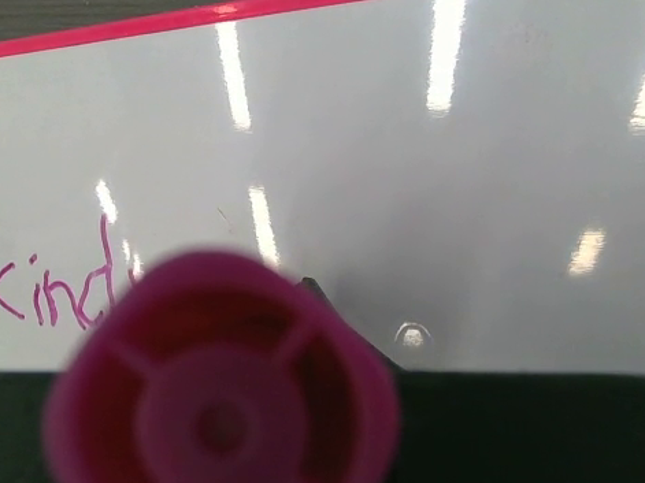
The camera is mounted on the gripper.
The depth of the spot at pixel (18, 168) is 20.5 centimetres.
From the lens, the spot at pixel (626, 137) is about 13.6 centimetres away.
From the look of it, the spot at pixel (251, 11) is 15.8 centimetres from the camera.
